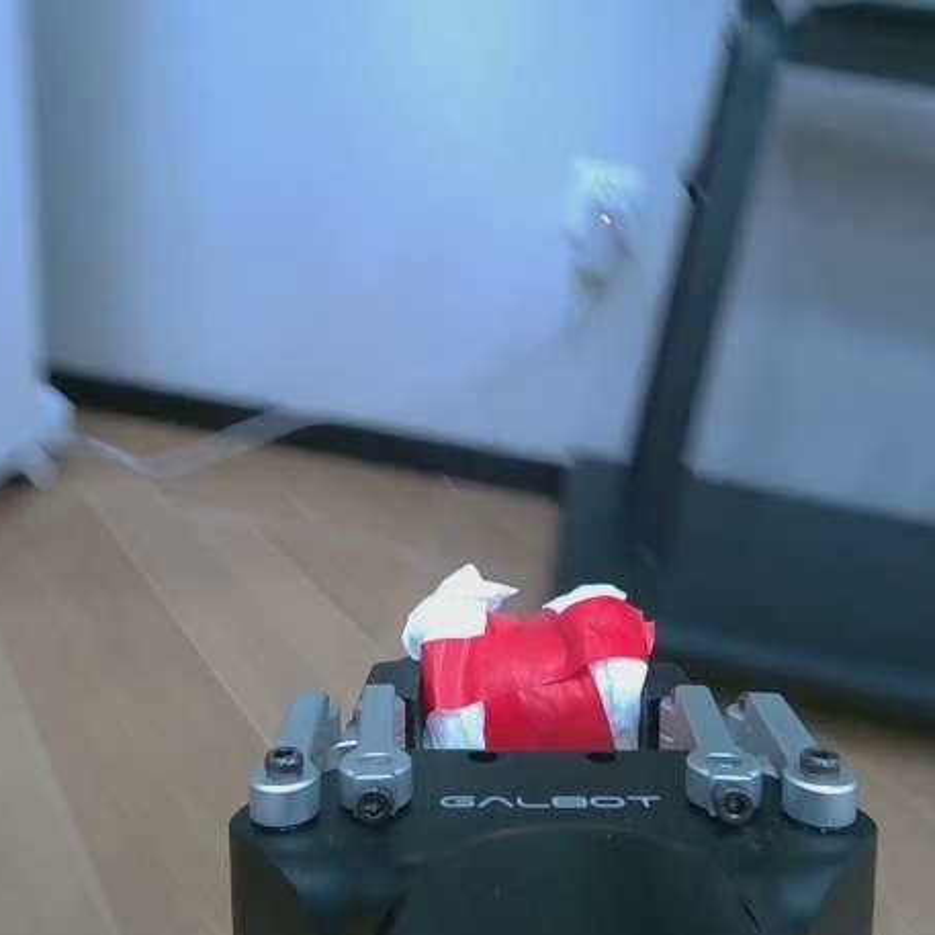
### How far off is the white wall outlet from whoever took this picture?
I'd estimate 0.957 m.

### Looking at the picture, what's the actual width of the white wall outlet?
My estimate is 0.085 m.

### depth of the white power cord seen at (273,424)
Around 1.114 m.

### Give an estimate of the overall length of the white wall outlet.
Around 0.137 m, longest side.

